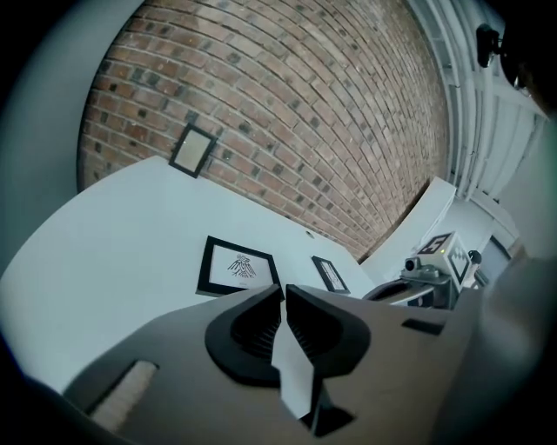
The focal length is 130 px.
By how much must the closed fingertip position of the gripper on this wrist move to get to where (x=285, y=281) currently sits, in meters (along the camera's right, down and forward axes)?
(0.002, 0.085, 0.178)

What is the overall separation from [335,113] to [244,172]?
0.44 meters

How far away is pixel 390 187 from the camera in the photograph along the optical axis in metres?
0.79

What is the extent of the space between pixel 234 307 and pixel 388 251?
146.2cm

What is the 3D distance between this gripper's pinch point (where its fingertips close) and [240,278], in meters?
0.13

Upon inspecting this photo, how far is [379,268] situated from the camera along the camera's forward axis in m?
1.06

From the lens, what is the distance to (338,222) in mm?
818

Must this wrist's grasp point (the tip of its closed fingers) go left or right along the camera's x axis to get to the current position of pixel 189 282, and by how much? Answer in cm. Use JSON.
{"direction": "left", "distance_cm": 14.0}

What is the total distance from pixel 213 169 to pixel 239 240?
30.7cm

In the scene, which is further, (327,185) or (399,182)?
(399,182)

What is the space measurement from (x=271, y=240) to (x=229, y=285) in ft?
0.72

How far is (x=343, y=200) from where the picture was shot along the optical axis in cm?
71.7

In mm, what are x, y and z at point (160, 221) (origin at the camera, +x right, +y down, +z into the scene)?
(-223, 0, 195)

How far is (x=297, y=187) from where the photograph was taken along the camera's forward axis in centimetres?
58.2

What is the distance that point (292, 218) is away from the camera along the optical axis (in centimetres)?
68.4

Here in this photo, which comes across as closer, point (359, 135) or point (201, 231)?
point (201, 231)

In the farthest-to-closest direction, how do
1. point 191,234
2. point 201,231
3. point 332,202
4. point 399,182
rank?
point 399,182 > point 332,202 > point 201,231 > point 191,234

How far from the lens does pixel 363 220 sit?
901mm

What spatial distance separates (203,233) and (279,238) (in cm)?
24.8

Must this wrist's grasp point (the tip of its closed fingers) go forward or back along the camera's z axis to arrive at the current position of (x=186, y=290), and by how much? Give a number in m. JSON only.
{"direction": "forward", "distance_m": 0.037}

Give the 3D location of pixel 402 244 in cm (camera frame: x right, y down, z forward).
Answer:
(113.3, 21.8, 96.4)

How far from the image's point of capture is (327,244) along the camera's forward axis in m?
0.72

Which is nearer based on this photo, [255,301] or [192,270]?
[255,301]

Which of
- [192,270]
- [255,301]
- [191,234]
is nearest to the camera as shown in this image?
[255,301]

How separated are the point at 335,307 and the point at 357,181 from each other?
77.2 centimetres

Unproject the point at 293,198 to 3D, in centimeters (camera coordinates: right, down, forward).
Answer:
(6.0, -10.7, 61.2)

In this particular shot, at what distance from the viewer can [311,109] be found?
397mm
